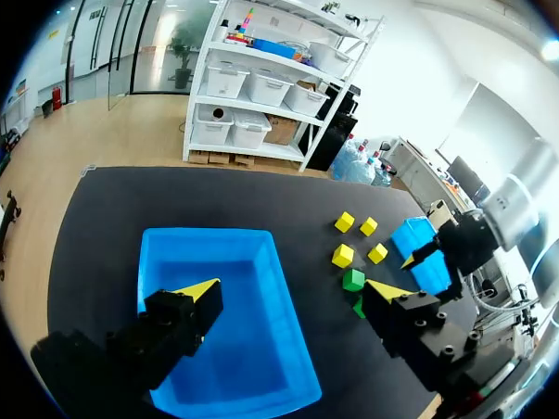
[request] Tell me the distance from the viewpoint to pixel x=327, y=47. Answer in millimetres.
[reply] Approximately 1030 millimetres
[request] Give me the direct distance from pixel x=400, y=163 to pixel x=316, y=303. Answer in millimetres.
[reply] Approximately 3469 millimetres
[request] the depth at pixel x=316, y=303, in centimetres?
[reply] Approximately 28.5 centimetres
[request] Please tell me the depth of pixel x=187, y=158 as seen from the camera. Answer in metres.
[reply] Approximately 1.430 metres
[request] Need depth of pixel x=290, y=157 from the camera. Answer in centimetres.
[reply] Approximately 174.8 centimetres
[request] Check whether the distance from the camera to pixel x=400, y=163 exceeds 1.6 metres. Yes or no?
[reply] Yes
